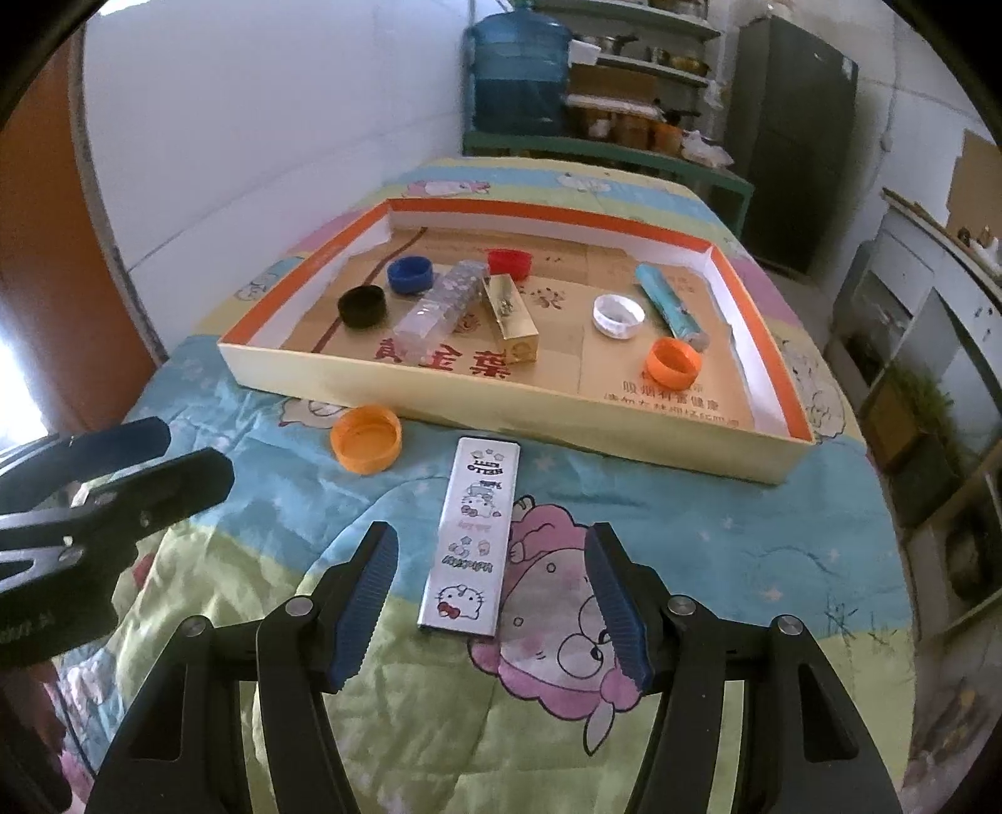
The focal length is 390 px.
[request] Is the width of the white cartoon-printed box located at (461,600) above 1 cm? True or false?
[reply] True.
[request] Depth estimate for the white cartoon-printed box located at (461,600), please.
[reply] About 11.4 cm.
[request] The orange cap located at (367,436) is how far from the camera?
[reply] About 16.0 cm.
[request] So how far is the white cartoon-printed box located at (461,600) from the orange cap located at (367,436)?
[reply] About 8.2 cm.
